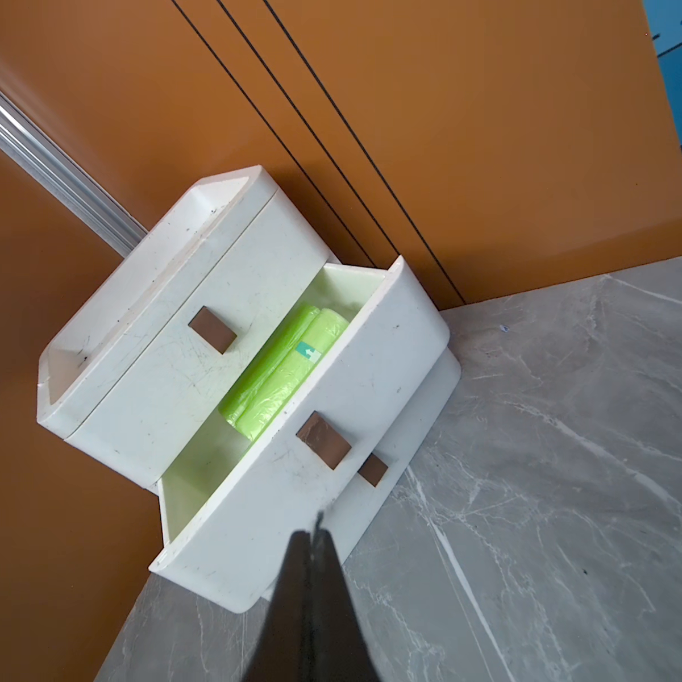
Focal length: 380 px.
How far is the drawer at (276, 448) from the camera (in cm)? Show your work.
Physical span ≈ 26.7 cm
Opposite edges: (173, 581), (413, 275)
Span in pixels = sqrt((413 - 173)^2 + (581 - 275)^2) = 389 px
Depth = focal length * physical span / span in pixels = 380 * 26.7 / 389 = 26.1 cm
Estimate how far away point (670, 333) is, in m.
0.27
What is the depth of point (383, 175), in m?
0.38
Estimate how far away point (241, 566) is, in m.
0.28
